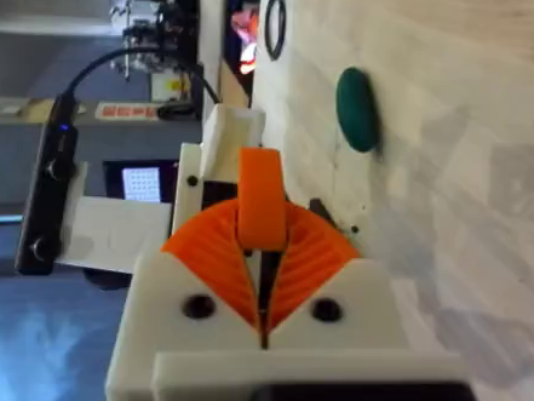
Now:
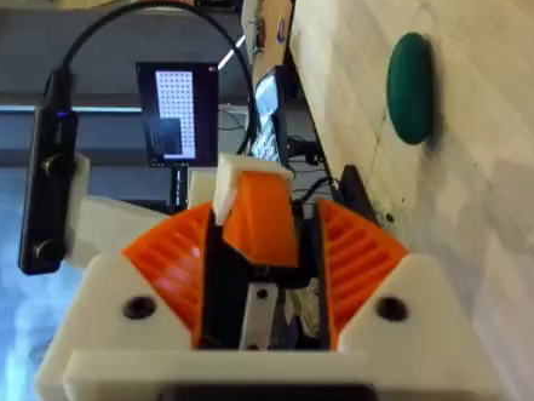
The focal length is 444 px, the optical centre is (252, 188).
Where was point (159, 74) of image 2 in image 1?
[126, 171]
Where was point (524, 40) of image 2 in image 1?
[431, 45]
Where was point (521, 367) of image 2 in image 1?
[476, 298]
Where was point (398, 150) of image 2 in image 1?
[353, 165]
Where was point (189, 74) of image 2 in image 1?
[155, 170]
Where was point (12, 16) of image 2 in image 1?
out of view
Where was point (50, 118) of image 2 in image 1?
[55, 131]
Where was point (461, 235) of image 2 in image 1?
[412, 212]
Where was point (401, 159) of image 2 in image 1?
[356, 172]
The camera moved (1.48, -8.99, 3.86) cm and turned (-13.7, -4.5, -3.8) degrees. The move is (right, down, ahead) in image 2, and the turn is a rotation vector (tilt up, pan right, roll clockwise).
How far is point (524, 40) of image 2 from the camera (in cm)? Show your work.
Same point in image 1: (431, 45)
Lens distortion: small
With the camera's turn undone = (431, 45) rotated by (13.7, 4.5, 3.8) degrees = (512, -77)
Disparity in y = -77 - 40 = -117 px
Pixels from centre = -77 - 188 = -265 px
Depth = (focal length * move down - pixels from centre * move ahead) / disparity = (444 * (-8.99) - (-265) * 3.86) / (-117) = (-3991.56 - (-1022.9)) / (-117) = -2968.66 / (-117) = 25.4 cm
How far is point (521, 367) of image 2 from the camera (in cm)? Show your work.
Same point in image 1: (476, 298)
Lens distortion: small
With the camera's turn undone = (476, 298) rotated by (13.7, 4.5, 3.8) degrees = (509, 208)
Disparity in y = 208 - 367 = -159 px
Pixels from centre = 208 - 188 = 20 px
Depth = (focal length * move down - pixels from centre * move ahead) / disparity = (444 * (-8.99) - 20 * 3.86) / (-159) = (-3991.56 - 77.2) / (-159) = -4068.76 / (-159) = 25.6 cm
